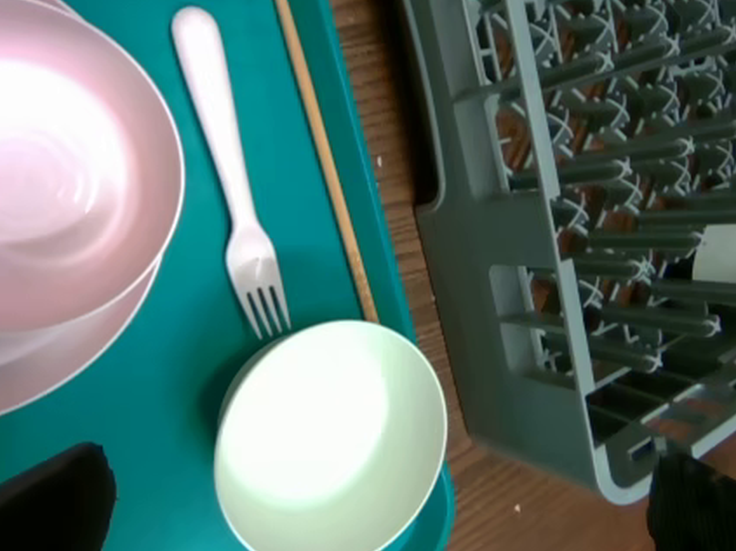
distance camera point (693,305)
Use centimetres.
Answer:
About 39.6 centimetres.
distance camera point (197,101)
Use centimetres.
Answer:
About 26.6 centimetres.
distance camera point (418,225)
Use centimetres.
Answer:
About 33.4 centimetres.
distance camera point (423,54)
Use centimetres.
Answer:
About 28.5 centimetres.
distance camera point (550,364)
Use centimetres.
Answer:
About 28.6 centimetres.
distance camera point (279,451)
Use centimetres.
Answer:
About 29.6 centimetres.
